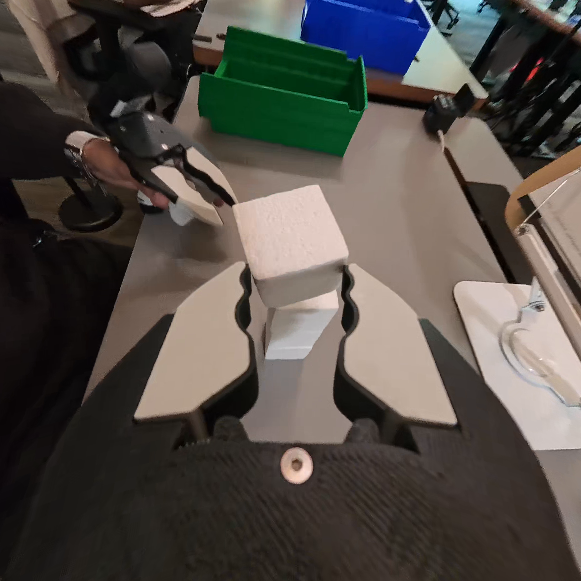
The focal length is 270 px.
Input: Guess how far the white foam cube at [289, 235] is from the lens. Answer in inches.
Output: It's about 5.3 in away.
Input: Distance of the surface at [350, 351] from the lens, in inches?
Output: Approximately 3.2 in.
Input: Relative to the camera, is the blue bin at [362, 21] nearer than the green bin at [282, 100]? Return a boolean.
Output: false
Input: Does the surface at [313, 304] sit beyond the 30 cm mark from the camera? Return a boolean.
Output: false
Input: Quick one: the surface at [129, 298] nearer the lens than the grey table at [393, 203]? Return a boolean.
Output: true
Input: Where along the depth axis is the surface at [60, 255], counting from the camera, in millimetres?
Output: 386 mm from the camera.
